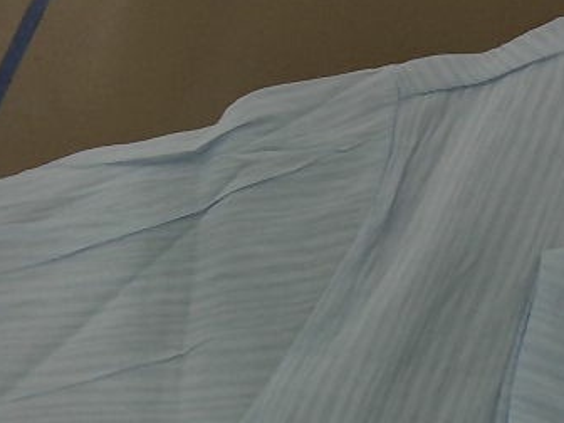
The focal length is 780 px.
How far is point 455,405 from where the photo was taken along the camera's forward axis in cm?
25.1

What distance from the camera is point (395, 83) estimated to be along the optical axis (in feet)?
1.006

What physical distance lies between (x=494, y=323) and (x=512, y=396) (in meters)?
0.026

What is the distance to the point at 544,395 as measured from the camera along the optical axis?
243 millimetres

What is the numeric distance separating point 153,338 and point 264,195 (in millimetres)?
68

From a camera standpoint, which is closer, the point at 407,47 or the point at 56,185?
the point at 407,47

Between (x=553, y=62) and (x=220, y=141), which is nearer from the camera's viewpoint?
(x=553, y=62)

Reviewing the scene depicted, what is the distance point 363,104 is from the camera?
12.11 inches

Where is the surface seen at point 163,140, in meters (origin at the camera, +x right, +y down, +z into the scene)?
(-0.048, -0.029, 0.330)

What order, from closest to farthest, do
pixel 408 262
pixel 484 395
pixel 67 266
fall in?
pixel 484 395 → pixel 408 262 → pixel 67 266

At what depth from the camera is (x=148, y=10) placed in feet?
1.185

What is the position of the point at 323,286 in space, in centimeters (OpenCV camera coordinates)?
(1.5, 2.7, 28.2)

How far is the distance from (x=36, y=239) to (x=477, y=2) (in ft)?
0.669

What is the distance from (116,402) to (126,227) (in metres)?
0.069

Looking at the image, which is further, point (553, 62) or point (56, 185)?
point (56, 185)

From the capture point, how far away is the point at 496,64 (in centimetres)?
29.7

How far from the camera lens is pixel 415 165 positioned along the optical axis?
29.0 cm

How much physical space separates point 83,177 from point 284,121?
0.289 feet

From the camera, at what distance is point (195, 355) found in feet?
0.944

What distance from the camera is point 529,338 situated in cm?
25.2

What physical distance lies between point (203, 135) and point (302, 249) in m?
0.069

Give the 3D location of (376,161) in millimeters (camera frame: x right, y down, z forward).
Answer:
(36, -19, 296)

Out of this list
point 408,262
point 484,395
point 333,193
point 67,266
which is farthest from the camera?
point 67,266
